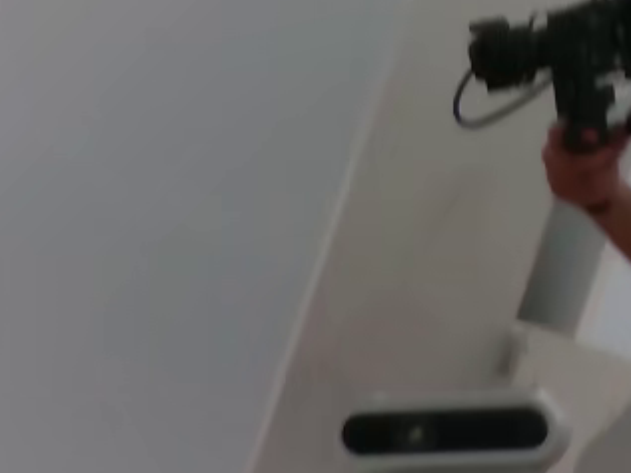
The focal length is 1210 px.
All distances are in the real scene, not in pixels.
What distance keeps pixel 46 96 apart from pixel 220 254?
151 millimetres

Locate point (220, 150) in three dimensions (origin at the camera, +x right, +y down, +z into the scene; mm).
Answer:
(-62, -56, 790)

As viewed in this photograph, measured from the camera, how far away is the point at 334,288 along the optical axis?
1821 millimetres

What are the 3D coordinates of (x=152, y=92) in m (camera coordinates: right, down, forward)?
(-0.105, -0.093, 0.790)

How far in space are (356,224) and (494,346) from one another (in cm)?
27.6

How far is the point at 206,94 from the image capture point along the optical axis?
79.1 centimetres

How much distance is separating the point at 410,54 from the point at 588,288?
2.409 feet

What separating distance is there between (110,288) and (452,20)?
3.928 feet

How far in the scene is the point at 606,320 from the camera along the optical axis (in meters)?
2.404

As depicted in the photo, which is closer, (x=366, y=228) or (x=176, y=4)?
(x=176, y=4)

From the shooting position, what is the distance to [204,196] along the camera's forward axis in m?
0.789

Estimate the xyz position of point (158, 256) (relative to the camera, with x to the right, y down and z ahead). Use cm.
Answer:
(-10.1, 1.3, 78.8)

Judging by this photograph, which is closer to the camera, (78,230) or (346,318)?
(78,230)

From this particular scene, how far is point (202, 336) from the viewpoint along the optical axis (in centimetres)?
78.8

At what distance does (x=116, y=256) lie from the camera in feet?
2.581

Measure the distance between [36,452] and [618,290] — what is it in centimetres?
180.1

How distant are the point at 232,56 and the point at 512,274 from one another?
3.595 ft

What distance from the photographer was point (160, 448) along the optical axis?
0.786 m

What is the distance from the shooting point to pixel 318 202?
790 mm

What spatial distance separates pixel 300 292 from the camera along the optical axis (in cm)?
79.1

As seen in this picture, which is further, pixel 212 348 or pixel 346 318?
pixel 346 318
